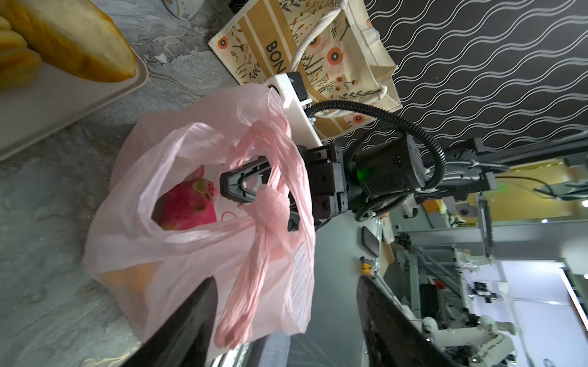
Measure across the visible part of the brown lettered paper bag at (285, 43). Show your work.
Actual size ≈ 42.1 cm
Opposite edges: (215, 35), (390, 57)
Size in the image = sqrt((390 - 215)^2 + (57 - 35)^2) = 176 px
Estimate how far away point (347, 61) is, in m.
0.386
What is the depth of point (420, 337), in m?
0.060
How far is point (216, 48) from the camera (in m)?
0.481
